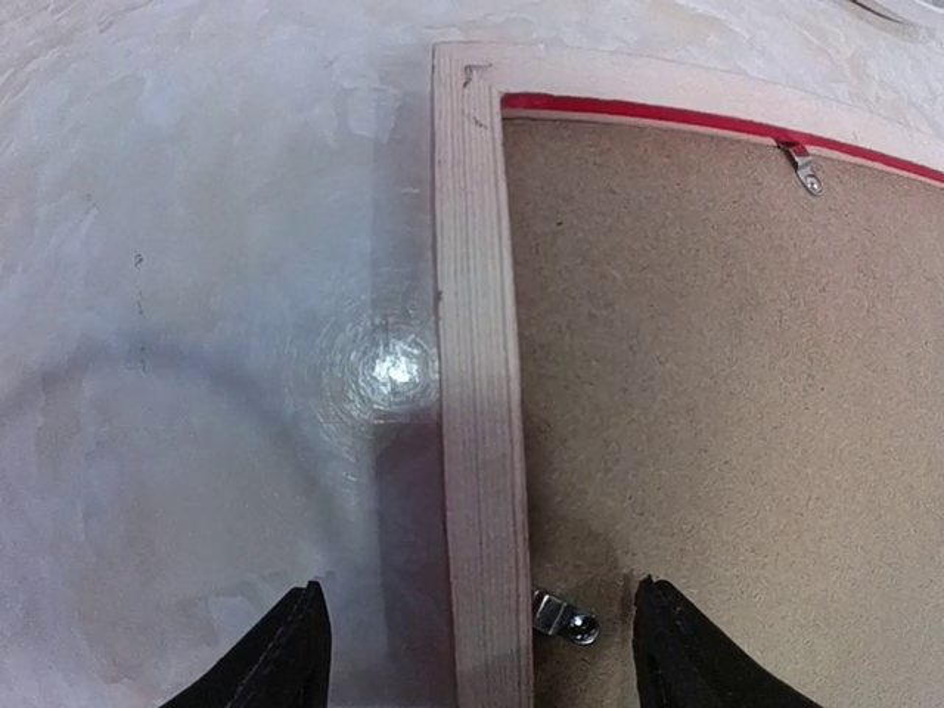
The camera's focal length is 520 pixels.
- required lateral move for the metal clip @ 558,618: Right
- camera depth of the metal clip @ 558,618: 10 centimeters
